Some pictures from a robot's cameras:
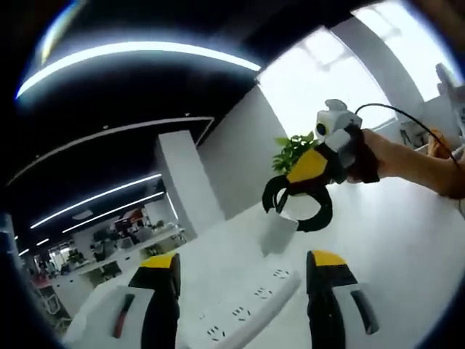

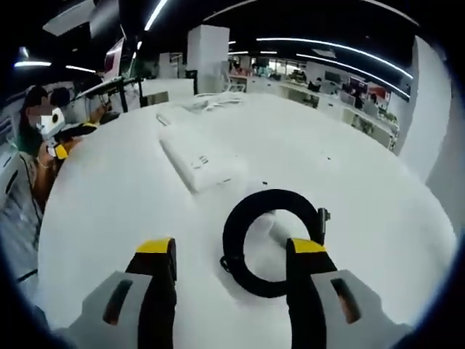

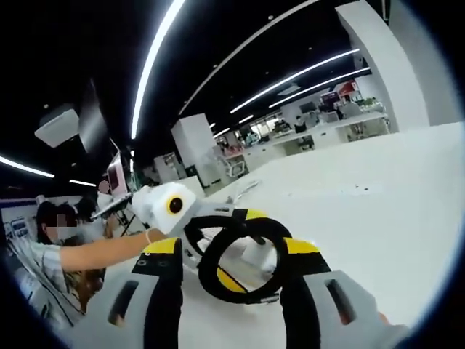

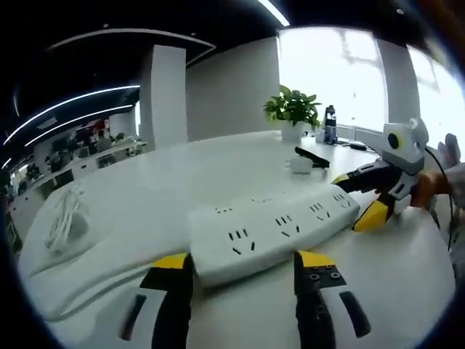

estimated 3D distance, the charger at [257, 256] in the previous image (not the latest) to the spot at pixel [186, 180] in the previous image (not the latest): 2.18 metres
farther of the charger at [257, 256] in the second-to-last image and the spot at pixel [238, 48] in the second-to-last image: The spot at pixel [238, 48] in the second-to-last image
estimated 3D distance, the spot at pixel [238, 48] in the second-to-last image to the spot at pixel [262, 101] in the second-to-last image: 3.01 metres
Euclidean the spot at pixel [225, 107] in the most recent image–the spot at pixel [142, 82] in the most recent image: 1.78 metres
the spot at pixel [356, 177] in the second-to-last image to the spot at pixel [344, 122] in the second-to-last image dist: 2.20 metres
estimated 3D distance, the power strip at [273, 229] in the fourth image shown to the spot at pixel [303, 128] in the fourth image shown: 0.90 metres
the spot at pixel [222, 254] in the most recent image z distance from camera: 0.11 metres
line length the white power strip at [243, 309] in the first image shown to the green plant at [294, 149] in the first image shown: 0.85 metres
